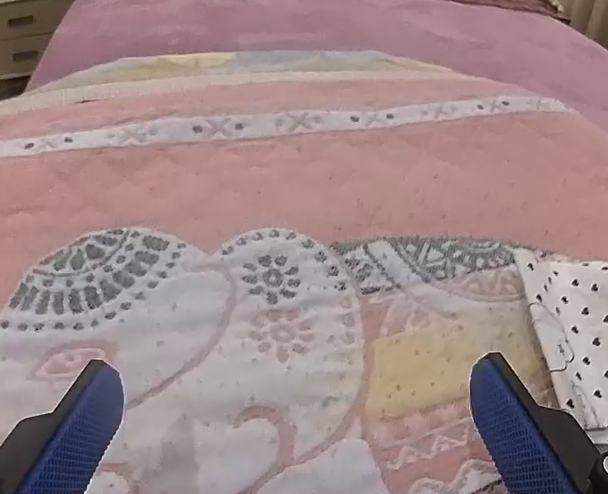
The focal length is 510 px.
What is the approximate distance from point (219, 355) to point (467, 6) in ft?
5.363

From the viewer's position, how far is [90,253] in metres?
0.191

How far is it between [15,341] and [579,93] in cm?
115.3

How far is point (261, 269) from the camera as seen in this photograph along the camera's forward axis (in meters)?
0.196

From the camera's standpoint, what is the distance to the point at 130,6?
110.0 cm

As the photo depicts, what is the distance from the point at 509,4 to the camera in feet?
5.131

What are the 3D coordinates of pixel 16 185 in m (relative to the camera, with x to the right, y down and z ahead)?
(-0.136, -0.028, 0.210)

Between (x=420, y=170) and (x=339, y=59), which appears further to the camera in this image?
(x=339, y=59)

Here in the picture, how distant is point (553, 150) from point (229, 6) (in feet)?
3.418

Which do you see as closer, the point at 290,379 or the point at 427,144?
the point at 290,379

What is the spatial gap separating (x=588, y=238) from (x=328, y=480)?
182 millimetres

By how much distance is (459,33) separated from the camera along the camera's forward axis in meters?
1.182

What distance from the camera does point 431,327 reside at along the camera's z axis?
18.3cm

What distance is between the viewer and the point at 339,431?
5.87 inches

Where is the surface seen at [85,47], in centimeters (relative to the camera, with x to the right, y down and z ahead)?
(-43.5, -39.4, 88.5)

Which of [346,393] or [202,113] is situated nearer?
[346,393]

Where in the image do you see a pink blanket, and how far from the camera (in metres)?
(167, 213), 0.213 metres

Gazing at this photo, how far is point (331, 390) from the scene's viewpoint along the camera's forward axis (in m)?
0.160
